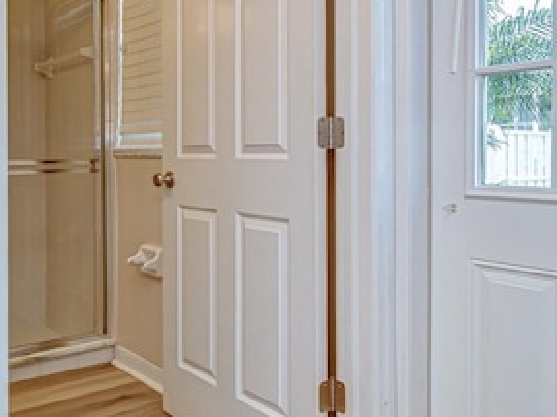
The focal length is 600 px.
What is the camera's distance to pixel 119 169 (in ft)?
9.29

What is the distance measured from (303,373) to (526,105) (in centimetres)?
91

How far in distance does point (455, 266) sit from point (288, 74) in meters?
0.67

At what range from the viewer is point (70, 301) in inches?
118

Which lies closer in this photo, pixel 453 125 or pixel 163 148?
pixel 453 125

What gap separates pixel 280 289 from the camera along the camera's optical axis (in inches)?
68.7

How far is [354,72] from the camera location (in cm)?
149

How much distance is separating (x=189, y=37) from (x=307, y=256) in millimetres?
888

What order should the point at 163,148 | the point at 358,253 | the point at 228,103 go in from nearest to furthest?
the point at 358,253 < the point at 228,103 < the point at 163,148

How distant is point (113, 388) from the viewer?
260cm

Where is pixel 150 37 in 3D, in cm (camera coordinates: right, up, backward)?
(-57, 76, -257)

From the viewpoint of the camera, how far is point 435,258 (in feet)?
5.11

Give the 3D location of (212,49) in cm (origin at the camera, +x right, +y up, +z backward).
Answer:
(-22, 52, -189)

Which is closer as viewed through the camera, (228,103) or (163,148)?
(228,103)

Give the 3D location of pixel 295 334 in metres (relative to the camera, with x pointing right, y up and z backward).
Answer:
(0.05, -0.34, -1.71)

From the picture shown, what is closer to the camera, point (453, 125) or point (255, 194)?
point (453, 125)

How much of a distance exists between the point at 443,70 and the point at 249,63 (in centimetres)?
58

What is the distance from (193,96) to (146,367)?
1.30m

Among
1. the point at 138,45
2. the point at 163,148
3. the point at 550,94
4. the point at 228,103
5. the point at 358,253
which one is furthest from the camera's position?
the point at 138,45

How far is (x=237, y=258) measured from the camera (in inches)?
74.2

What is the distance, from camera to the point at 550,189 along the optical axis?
1.33 metres

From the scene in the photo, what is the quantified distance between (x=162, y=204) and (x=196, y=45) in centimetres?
71

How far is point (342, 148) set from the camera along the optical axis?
5.07 feet
